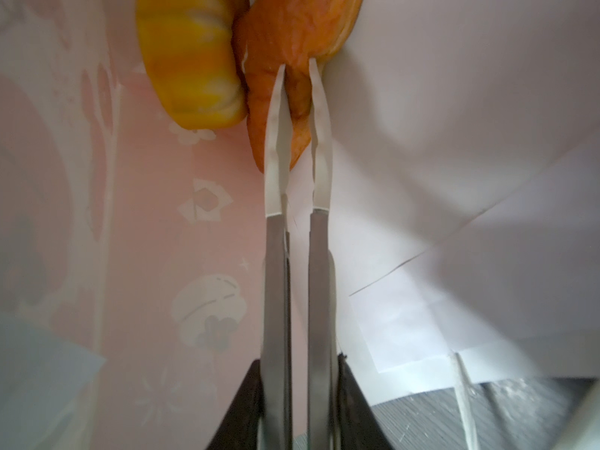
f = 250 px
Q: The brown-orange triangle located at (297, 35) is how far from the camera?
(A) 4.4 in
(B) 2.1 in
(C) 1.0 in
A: (A)
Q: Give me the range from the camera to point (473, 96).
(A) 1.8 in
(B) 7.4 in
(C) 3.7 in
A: (C)
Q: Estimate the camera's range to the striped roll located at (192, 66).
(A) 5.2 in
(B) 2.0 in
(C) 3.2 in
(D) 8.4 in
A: (A)
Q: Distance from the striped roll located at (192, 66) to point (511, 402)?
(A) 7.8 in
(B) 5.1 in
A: (A)
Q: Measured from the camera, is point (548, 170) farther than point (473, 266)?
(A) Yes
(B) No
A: (B)
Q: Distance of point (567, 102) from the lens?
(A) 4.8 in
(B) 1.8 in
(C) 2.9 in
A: (C)
